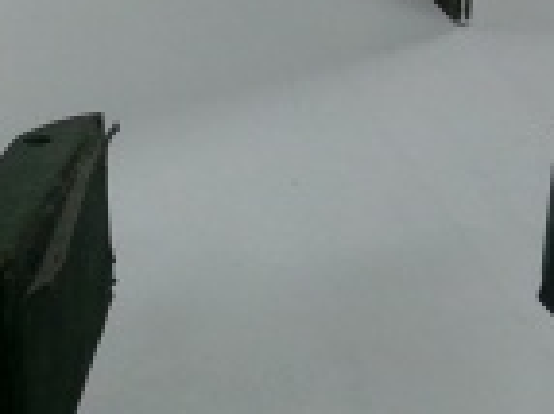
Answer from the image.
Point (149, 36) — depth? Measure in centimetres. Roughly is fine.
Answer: 22 cm
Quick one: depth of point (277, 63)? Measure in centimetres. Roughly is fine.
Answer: 22 cm
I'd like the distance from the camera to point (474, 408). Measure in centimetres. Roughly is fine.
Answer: 15 cm
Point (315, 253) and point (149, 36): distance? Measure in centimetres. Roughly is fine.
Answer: 8 cm
